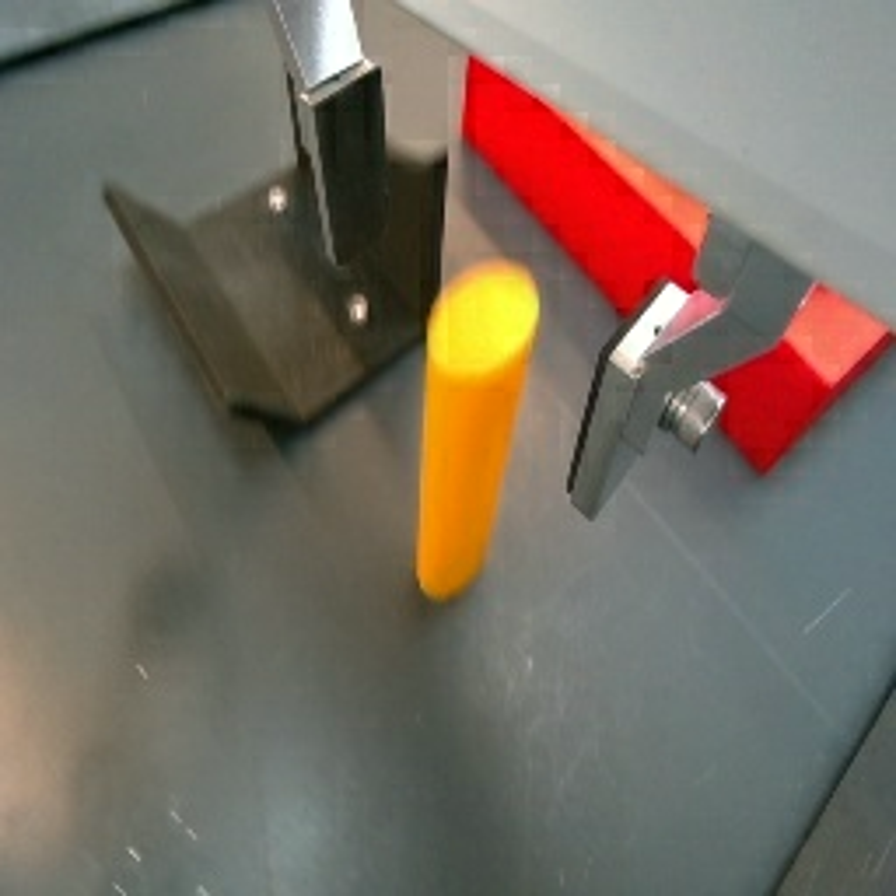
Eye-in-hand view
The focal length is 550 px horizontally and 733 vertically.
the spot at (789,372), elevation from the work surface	1.6 inches
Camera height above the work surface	7.9 inches
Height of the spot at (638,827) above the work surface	0.0 inches
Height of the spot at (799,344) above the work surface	2.0 inches
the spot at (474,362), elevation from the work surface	4.0 inches
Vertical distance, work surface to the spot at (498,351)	4.0 inches
